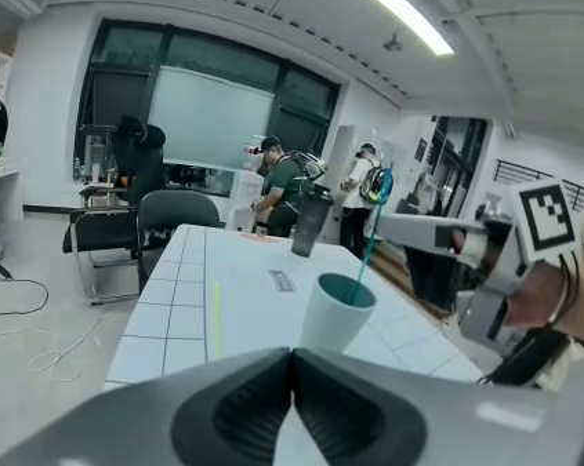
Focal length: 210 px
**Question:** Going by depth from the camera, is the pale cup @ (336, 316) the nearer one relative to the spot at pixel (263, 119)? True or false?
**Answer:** true

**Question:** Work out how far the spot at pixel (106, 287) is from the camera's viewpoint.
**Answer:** around 1.31m

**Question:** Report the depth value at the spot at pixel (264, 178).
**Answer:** around 2.60m

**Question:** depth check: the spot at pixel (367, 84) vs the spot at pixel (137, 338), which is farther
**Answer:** the spot at pixel (367, 84)

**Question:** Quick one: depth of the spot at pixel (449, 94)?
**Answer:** around 2.57m

